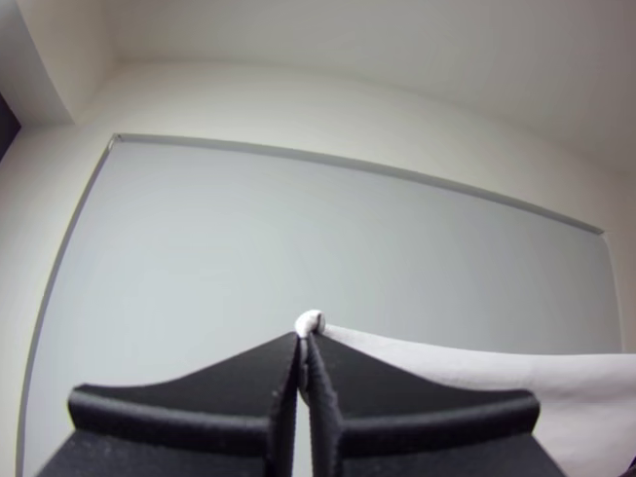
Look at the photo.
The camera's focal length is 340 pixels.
Tell me the distance from the camera to the point at (470,307). (in m)
~0.788 m.

What distance separates the point at (197,73) from the camera? (in m)
~1.054 m.

Along the optical axis, what's the offset from the point at (271,295) to the point at (480,116)? (in m)
~0.363 m.

Q: distance between the point at (341,202) and the point at (470,307)? (in m)
~0.432 m.

The point at (341,202) — depth? (in m)
~0.872 m.

In this picture, how far from the camera is the point at (280,151)? (in m)
~0.931 m.

What's the camera's distance to the point at (79,128)? (in m)
~0.925 m.

